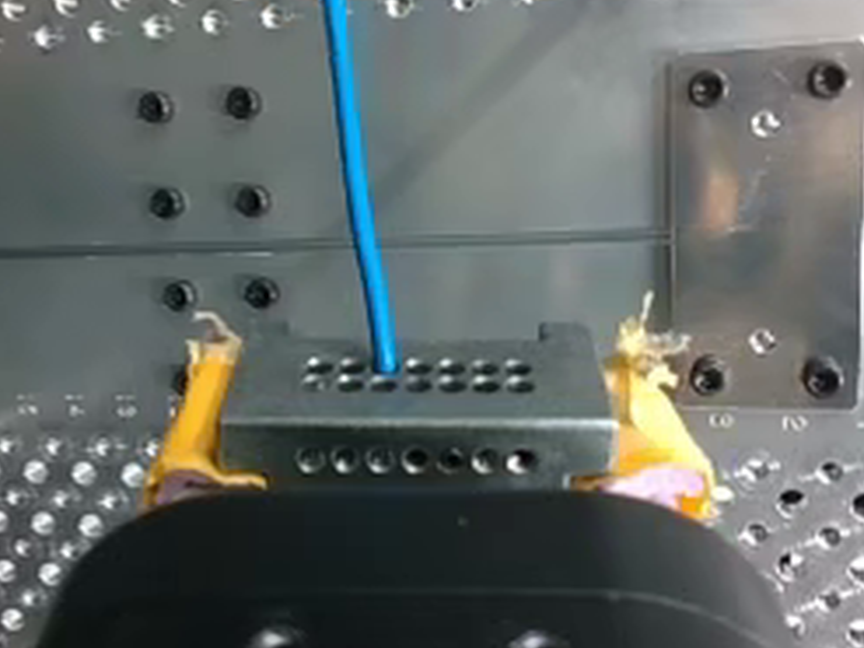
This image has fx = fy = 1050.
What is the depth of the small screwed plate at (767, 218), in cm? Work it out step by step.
Real span: about 9.8 cm
Opposite edges: (757, 404), (767, 50)
Span in pixels = sqrt((767 - 757)^2 + (404 - 50)^2) = 354 px
Distance from the camera = focal length * real span / span in pixels = 1050 * 9.8 / 354 = 29.1 cm
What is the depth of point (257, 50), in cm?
32.5
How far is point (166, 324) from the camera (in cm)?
35.5
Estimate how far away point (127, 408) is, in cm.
36.8
